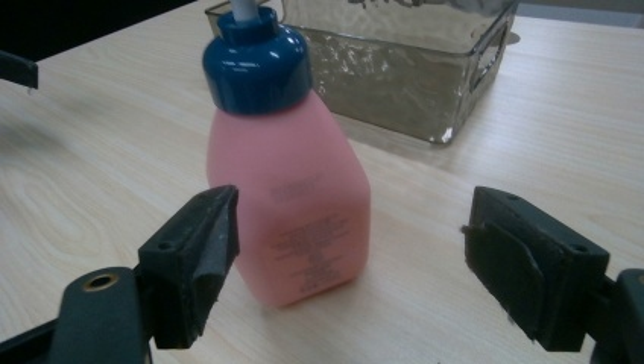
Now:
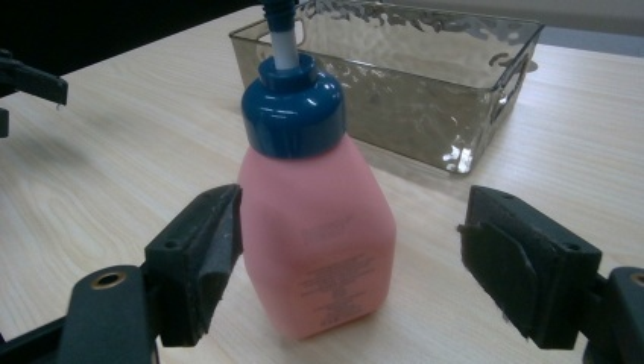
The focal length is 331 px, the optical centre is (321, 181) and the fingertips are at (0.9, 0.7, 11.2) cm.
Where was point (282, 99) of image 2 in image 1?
[243, 52]
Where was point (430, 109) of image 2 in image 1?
[408, 79]
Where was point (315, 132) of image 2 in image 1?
[278, 87]
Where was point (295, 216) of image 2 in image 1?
[263, 174]
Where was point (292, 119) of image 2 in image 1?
[254, 72]
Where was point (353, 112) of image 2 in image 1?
[333, 87]
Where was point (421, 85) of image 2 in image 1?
[397, 54]
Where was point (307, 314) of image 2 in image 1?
[284, 280]
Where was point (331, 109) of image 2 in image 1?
[295, 63]
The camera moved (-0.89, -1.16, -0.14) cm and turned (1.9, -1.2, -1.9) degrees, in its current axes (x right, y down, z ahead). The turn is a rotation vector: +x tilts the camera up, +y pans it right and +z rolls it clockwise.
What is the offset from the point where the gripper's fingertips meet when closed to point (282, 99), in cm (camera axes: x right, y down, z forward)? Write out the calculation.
Same point in image 1: (243, 52)
Lens distortion: small
Without the rotation = (243, 52) rotated by (-1.9, 1.2, 1.9) degrees = (255, 63)
Shift in y = 63 − 99 = -36 px
Pixels from centre = 63 − 181 = -118 px
Depth = (focal length × move down − pixels from centre × move ahead) / shift = (331 × (-1.16) − (-118) × (-0.14)) / (-36) = (-383.96 − 16.52) / (-36) = -400.48 / (-36) = 11.1 cm
Right of the camera = (x − centre x) × depth / focal length = (282 − 321) × 11.1 / 331 = -1.3 cm
Down from the camera = (y − centre y) × depth / focal length = (99 − 181) × 11.1 / 331 = -2.7 cm
Offset = (right, down, depth) − fingertips = (-1.3, -2.7, 11.1) − (0.9, 0.7, 11.2) = (-2.2, -3.4, -0.1) cm
Is that point where the fingertips would close? no
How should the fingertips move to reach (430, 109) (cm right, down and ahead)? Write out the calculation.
Same point in image 1: (408, 79)
Lens distortion: small
Without the rotation = (408, 79) rotated by (-1.9, 1.2, 1.9) degrees = (418, 93)
Shift in y = 93 − 109 = -16 px
Pixels from centre = 93 − 181 = -88 px
Depth = (focal length × move down − pixels from centre × move ahead) / shift = (331 × (-1.16) − (-88) × (-0.14)) / (-16) = (-383.96 − 12.32) / (-16) = -396.28 / (-16) = 24.8 cm
Right of the camera = (x − centre x) × depth / focal length = (430 − 321) × 24.8 / 331 = 8.2 cm
Down from the camera = (y − centre y) × depth / focal length = (109 − 181) × 24.8 / 331 = -5.4 cm
Offset = (right, down, depth) − fingertips = (8.2, -5.4, 24.8) − (0.9, 0.7, 11.2) = (7.3, -6.1, 13.6) cm
Is that point where the fingertips would close? no
